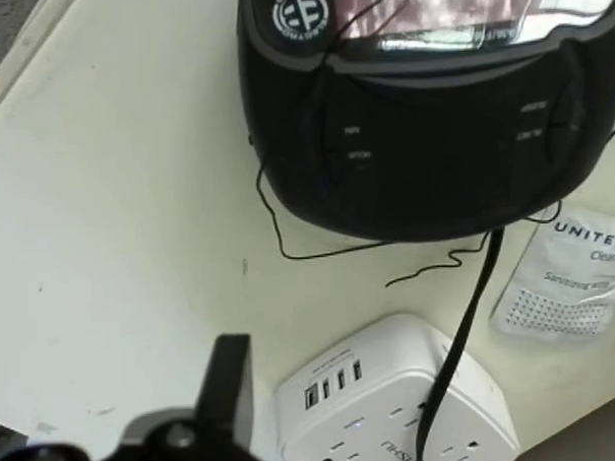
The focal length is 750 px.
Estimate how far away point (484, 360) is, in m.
0.411
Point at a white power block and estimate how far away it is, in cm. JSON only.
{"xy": [351, 400], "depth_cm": 36.5}
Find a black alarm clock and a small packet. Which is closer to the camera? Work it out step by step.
Black alarm clock: at (437, 65), depth ≈ 24.7 cm
Small packet: at (591, 250), depth ≈ 36.4 cm
Depths: 24.7 < 36.4
Closer: black alarm clock
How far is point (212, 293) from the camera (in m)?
0.363
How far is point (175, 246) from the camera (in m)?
0.342
